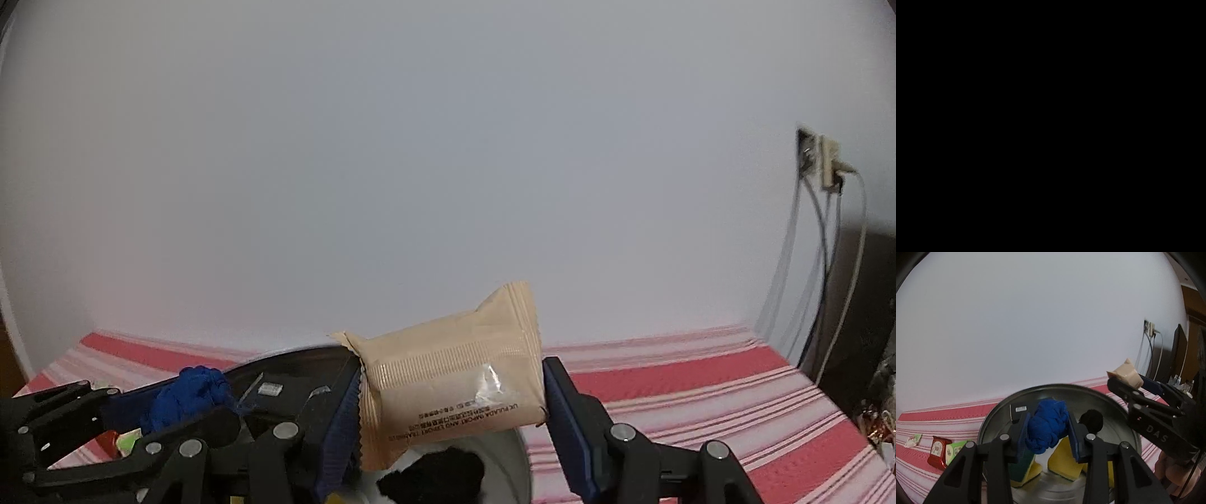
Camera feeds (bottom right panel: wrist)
(1) Camera-to-bundled blue cloth at 1048,426 range?
a: 181 mm b: 98 mm c: 335 mm
Solution: b: 98 mm
(2) Check: the round metal tub at 1092,392 nearer than 600 mm to camera?
a: No b: Yes
Solution: b: Yes
(3) Is it the case that the spot at pixel 1117,326 is closer to the camera than the spot at pixel 1043,331?
a: No b: Yes
Solution: a: No
(4) depth from camera for the spot at pixel 1034,288
a: 502 mm b: 227 mm c: 337 mm
Solution: b: 227 mm
(5) The spot at pixel 1048,442 closer than the spot at pixel 1144,335?
a: Yes b: No
Solution: a: Yes
(6) Need depth of the spot at pixel 1053,402 from the camera.
a: 43 mm b: 199 mm c: 71 mm d: 119 mm
Solution: d: 119 mm
